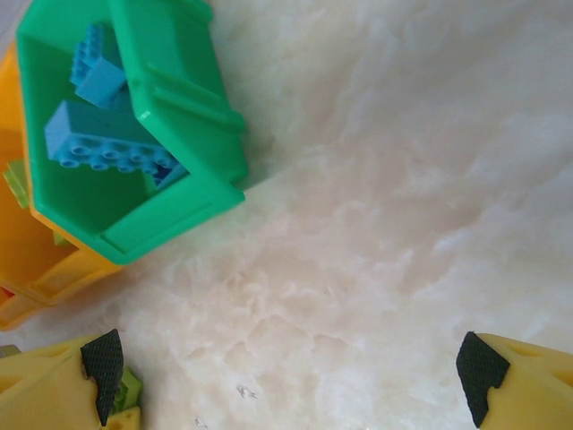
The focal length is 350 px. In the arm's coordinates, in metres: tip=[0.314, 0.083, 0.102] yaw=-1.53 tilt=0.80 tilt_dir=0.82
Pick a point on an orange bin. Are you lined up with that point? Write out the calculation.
Orange bin: pixel (45, 269)
Spot straight below the gripper: (401, 305)
Gap right in the picture ≈ -0.291 m
Gap up in the picture ≈ 0.012 m
Picture right, in the arm's axes = (cos(yaw), sin(yaw)) = (cos(-1.53), sin(-1.53)) = (0.041, -0.999)
Picture up, in the arm's axes = (-sin(yaw), cos(yaw)) = (0.999, 0.041)
Move = gap right · picture right + gap up · picture up = -0.291 · (0.041, -0.999) + 0.012 · (0.999, 0.041) = (0.000, 0.291) m
Goal = tip + move = (0.314, 0.083) + (0.000, 0.291) = (0.314, 0.374) m
Distance to move = √(0.000² + 0.291²) = 0.291 m
Lined up (within 0.02 m)? 0.291 ≥ 0.02, so no
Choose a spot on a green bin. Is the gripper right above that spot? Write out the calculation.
Green bin: pixel (170, 210)
Spot straight below the gripper: (401, 305)
Gap right in the picture ≈ -0.119 m
Gap up in the picture ≈ 0.051 m
Picture right, in the arm's axes = (cos(yaw), sin(yaw)) = (cos(-1.53), sin(-1.53)) = (0.041, -0.999)
Picture up, in the arm's axes = (-sin(yaw), cos(yaw)) = (0.999, 0.041)
Move = gap right · picture right + gap up · picture up = -0.119 · (0.041, -0.999) + 0.051 · (0.999, 0.041) = (0.046, 0.121) m
Goal = tip + move = (0.314, 0.083) + (0.046, 0.121) = (0.360, 0.204) m
Distance to move = √(0.046² + 0.121²) = 0.129 m
Lined up (within 0.02 m)? 0.129 ≥ 0.02, so no
